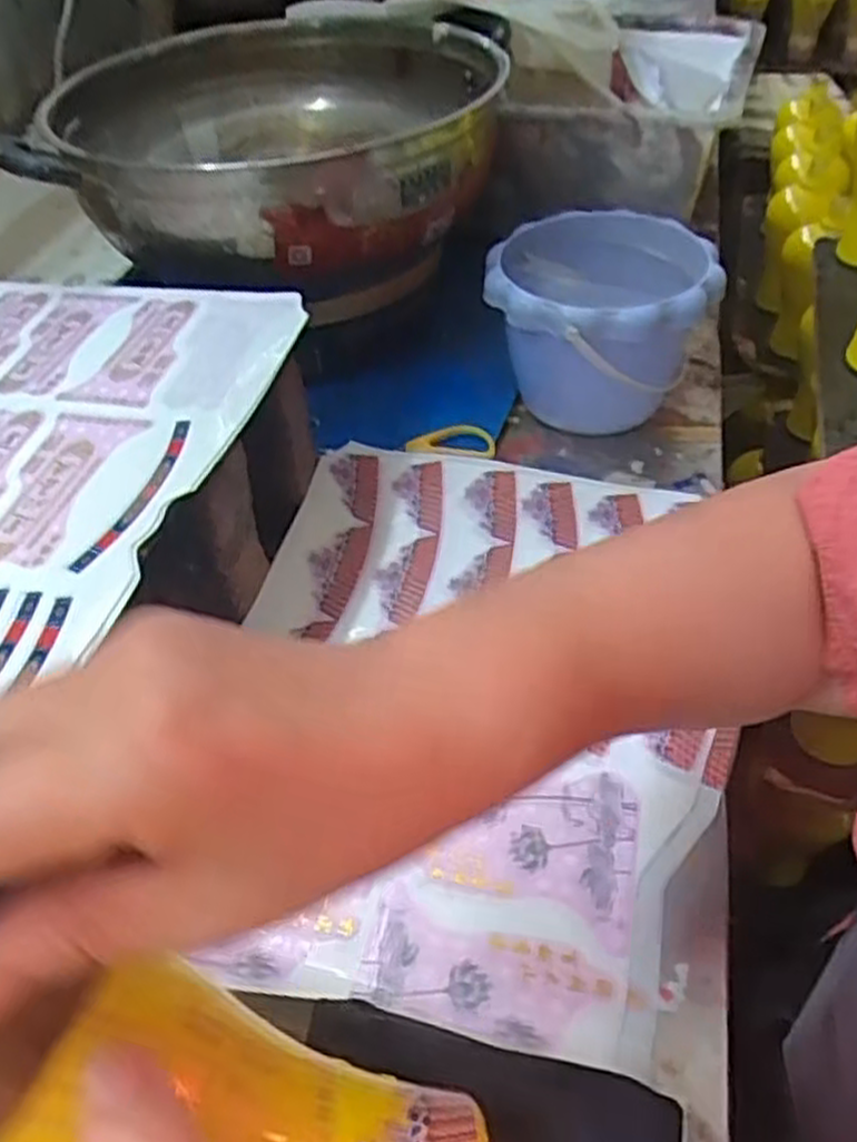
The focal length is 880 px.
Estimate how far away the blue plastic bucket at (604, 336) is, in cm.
63.8
